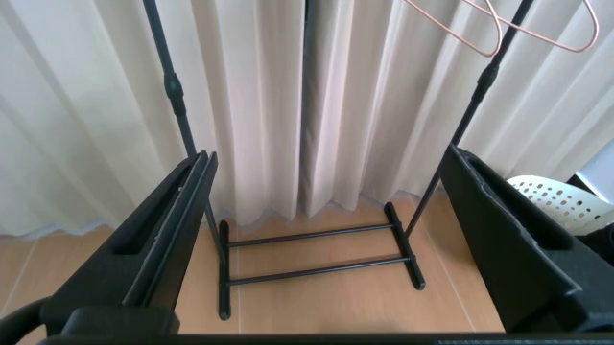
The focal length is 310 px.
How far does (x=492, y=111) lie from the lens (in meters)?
1.179

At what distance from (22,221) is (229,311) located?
0.922 m

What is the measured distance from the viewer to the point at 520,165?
1477 mm

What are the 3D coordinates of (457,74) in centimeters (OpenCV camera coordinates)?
(51.4, -33.0, 105.2)

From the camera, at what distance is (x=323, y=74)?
0.886 metres

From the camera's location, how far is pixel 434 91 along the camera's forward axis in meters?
1.056

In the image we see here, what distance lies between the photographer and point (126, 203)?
1245mm

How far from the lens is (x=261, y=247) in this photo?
1.339 m

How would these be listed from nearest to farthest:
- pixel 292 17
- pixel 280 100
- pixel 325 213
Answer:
pixel 292 17, pixel 280 100, pixel 325 213

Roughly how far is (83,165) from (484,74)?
1.246 meters

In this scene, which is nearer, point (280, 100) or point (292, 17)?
point (292, 17)

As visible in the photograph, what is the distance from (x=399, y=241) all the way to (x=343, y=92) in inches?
27.85

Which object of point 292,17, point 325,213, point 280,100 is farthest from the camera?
point 325,213

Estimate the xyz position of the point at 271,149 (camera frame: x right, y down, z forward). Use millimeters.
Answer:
(-119, -85, 1152)

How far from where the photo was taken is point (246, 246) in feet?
4.386

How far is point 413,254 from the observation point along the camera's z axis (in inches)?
51.26

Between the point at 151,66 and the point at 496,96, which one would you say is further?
the point at 496,96

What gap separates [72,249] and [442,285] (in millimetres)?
1534

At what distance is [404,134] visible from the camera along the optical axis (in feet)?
3.822

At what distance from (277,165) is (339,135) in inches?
10.05

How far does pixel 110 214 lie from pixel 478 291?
152.0 cm

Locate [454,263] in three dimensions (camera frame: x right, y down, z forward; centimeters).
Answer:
(63.1, 38.5, 131.5)
